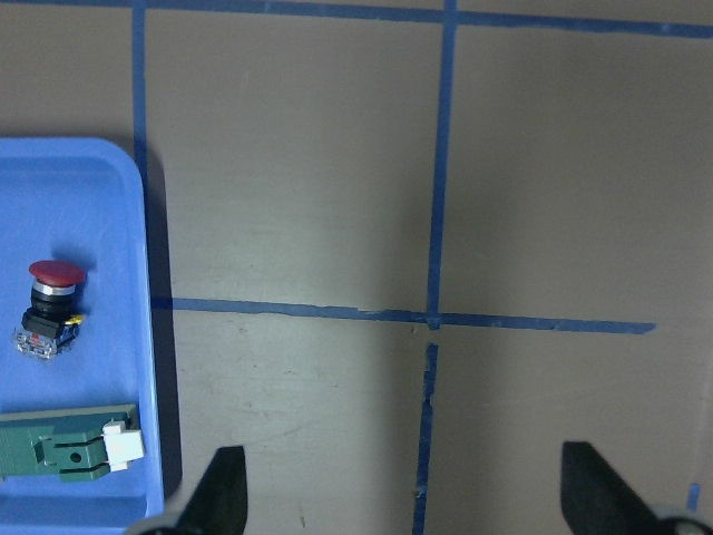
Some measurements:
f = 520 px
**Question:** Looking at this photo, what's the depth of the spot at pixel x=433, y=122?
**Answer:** The depth is 40.6 cm.

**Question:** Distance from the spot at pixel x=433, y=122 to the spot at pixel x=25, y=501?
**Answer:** About 47.9 cm.

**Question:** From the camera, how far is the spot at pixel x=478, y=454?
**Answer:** Estimated at 45.1 cm.

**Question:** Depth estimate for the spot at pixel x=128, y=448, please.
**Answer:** 41.0 cm, roughly.

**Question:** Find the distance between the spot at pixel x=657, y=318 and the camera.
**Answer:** The camera is 43.1 cm from the spot at pixel x=657, y=318.

